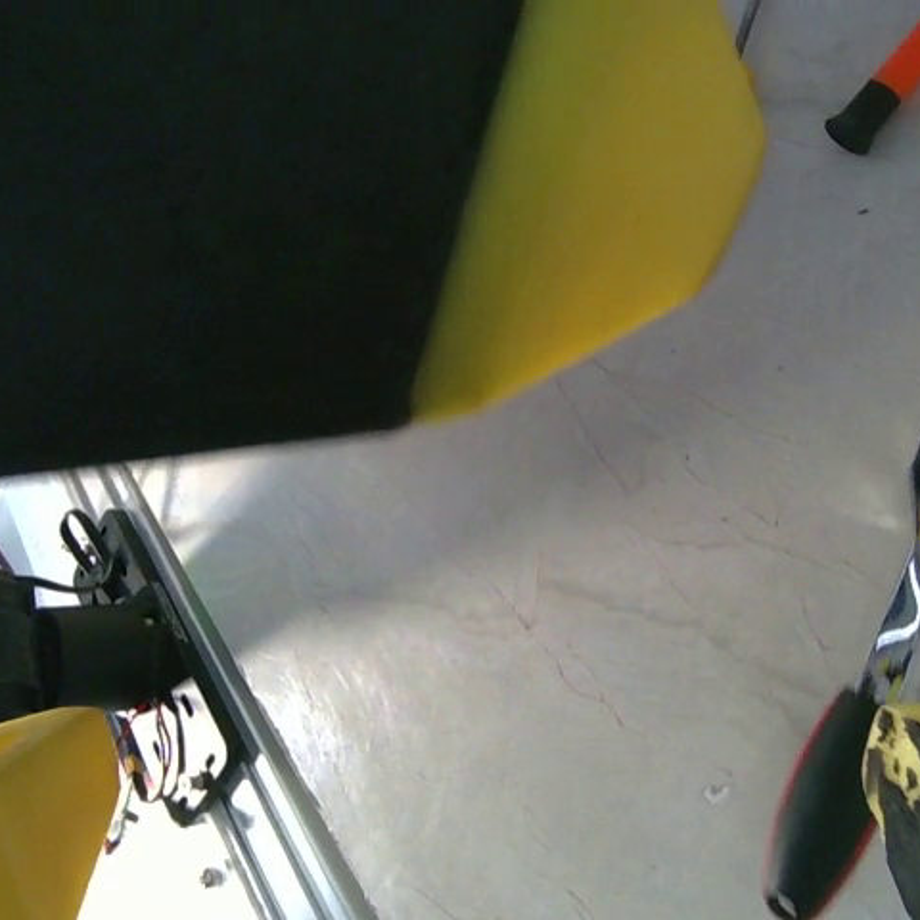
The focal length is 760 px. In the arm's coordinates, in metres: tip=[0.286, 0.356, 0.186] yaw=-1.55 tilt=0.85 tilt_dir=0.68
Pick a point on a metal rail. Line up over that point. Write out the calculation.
Metal rail: pixel (263, 744)
Going straight down, the gripper lands at: (812, 652)
Offset right in the image ≈ -0.273 m
Offset up in the image ≈ -0.055 m
Image right, in the arm's axes = (cos(yaw), sin(yaw)) = (cos(-1.55), sin(-1.55)) = (0.021, -1.000)
Image up, in the arm's axes = (-sin(yaw), cos(yaw)) = (1.000, 0.021)
Move = offset right * image right + offset up * image up = -0.273 * (0.021, -1.000) + (-0.055) * (1.000, 0.021) = (-0.061, 0.272) m
Goal = tip + move = (0.286, 0.356) + (-0.061, 0.272) = (0.225, 0.628) m
Distance to move = sqrt((-0.061)^2 + 0.272^2) = 0.279 m
Lined up already (within 0.02 m)? 0.279 >= 0.02, so no
